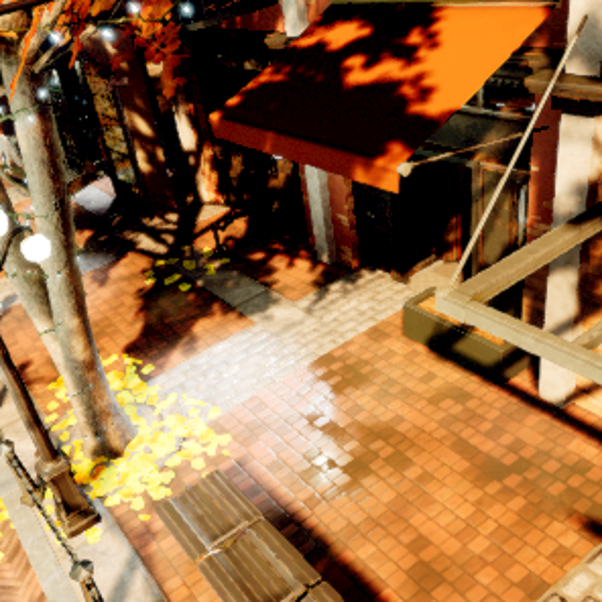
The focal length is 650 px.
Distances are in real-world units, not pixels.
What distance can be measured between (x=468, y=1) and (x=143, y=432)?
5740 millimetres

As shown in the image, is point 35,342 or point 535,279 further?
point 35,342

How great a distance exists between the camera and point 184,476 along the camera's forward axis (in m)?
6.94

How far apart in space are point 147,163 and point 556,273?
8293 mm

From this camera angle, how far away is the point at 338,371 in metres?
8.14

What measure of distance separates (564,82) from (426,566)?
412 cm

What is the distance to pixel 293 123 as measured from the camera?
667 centimetres

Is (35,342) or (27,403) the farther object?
(35,342)

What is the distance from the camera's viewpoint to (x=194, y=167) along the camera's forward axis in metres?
12.8

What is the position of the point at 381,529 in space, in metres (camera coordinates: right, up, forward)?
(0.71, -2.13, 6.12)

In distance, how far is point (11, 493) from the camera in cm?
698

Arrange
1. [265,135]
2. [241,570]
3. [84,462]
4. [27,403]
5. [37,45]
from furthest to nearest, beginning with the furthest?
[84,462]
[265,135]
[27,403]
[241,570]
[37,45]

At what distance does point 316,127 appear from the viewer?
644cm

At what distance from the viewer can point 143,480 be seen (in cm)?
690

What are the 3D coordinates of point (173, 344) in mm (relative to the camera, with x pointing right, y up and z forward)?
(-1842, -631, 9097)

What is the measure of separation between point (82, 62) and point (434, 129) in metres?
9.40

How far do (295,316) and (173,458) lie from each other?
2.94m

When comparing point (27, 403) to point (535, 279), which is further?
point (535, 279)

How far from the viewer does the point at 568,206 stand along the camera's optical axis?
605 cm

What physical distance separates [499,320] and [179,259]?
8.22 metres

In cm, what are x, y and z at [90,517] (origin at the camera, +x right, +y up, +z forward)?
(-218, -223, 642)

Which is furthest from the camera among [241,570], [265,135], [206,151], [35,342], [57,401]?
[206,151]

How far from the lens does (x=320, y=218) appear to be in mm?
10035
